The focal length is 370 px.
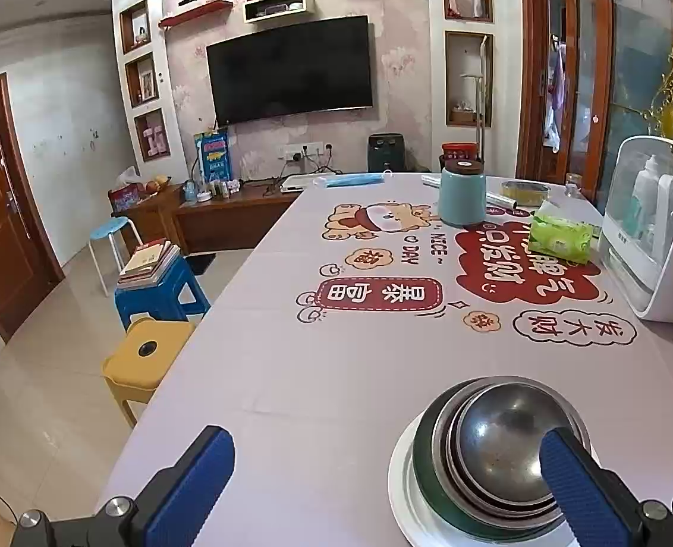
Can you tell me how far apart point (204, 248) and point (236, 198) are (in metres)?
0.484

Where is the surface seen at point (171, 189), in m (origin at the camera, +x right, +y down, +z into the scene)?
(-1.230, -0.647, 2.486)

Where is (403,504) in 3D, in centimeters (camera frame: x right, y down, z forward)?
(5.8, 21.2, 28.5)

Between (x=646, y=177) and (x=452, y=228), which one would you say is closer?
(x=646, y=177)

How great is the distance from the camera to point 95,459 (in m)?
1.192

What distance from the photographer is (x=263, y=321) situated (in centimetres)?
58.5

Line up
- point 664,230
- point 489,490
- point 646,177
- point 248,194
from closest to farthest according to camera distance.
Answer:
point 489,490
point 664,230
point 646,177
point 248,194

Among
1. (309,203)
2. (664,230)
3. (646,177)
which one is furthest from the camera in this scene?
(309,203)

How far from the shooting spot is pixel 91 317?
214.3 centimetres

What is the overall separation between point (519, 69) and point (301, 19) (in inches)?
53.98

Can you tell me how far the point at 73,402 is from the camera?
1.490 m

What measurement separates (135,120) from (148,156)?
333 mm

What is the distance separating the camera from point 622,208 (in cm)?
54.7

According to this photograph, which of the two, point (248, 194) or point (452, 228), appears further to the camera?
point (248, 194)

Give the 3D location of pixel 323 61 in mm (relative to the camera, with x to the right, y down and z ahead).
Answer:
(-121, -1357, 2056)

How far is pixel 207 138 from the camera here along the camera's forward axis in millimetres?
2468

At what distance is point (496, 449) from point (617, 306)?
1.493 ft

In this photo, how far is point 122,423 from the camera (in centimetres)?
135.2

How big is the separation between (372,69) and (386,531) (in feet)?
7.831

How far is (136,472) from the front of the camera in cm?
36.0

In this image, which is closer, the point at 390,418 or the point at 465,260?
the point at 390,418

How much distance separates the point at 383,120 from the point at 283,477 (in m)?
2.283

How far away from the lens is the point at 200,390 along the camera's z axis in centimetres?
47.1
